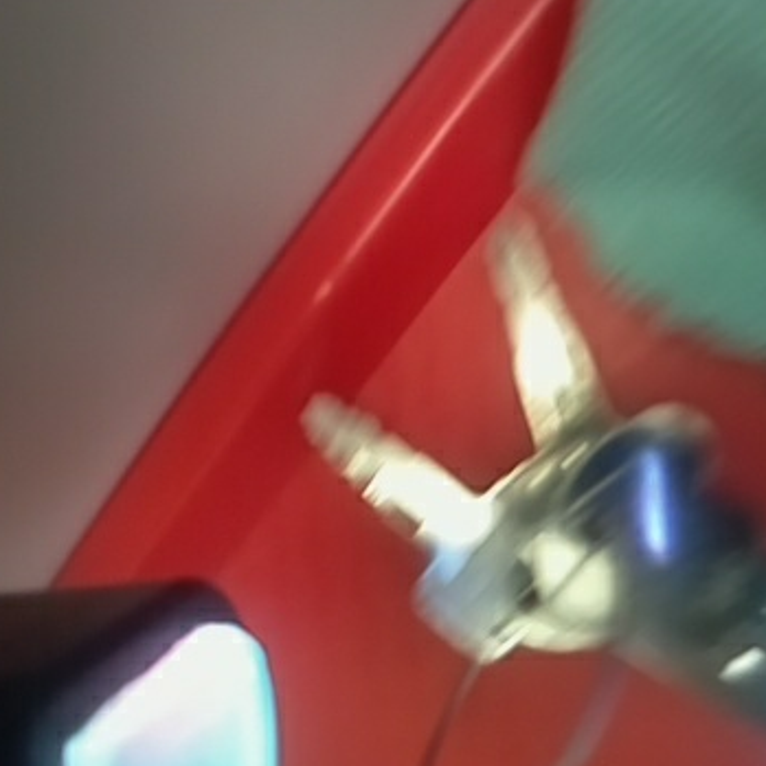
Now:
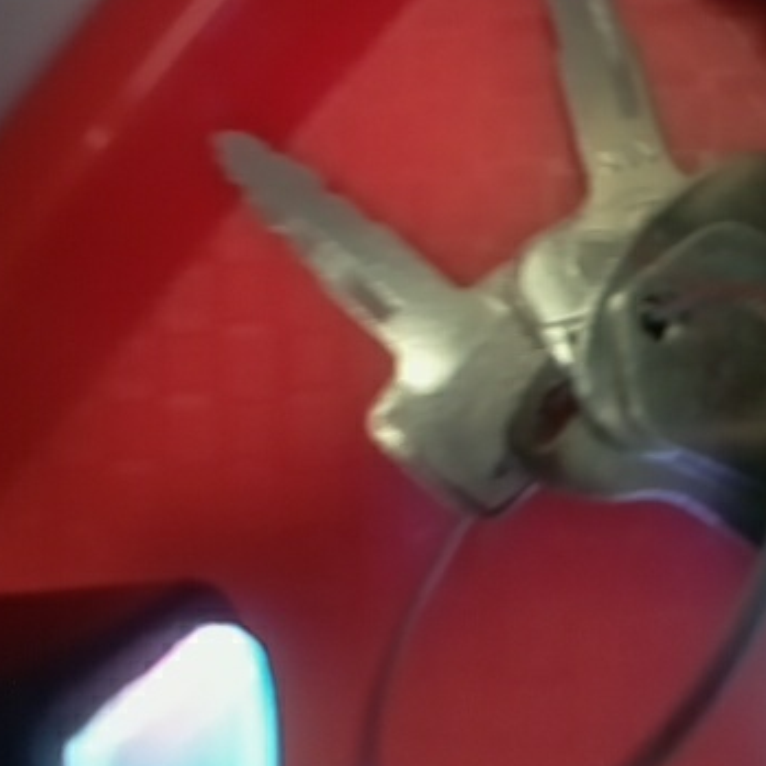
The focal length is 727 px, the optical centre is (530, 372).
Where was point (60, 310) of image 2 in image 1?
[211, 524]
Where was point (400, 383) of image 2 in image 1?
[432, 568]
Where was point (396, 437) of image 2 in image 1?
[427, 611]
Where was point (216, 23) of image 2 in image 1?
[300, 349]
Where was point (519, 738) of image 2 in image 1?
out of view
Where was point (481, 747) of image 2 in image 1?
out of view
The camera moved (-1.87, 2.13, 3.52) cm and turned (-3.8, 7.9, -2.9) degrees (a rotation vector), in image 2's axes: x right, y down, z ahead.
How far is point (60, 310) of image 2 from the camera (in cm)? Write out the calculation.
Same point in image 1: (211, 524)
Lens distortion: too large to triangulate
Estimated depth ≈ 7.8 cm
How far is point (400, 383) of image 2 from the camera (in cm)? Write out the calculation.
Same point in image 1: (432, 568)
Lens distortion: small
Corrected for the turn = (432, 568) rotated by (3.8, -7.9, 2.9) degrees = (321, 514)
Shift in y = 514 − 383 = 131 px
Pixels from centre = 514 − 372 = 142 px
Depth = (focal length × move down − pixels from centre × move ahead) / shift = (727 × 2.13 − 142 × 3.52) / 131 = (1548.51 − 499.84) / 131 = 1048.67 / 131 = 8.0 cm
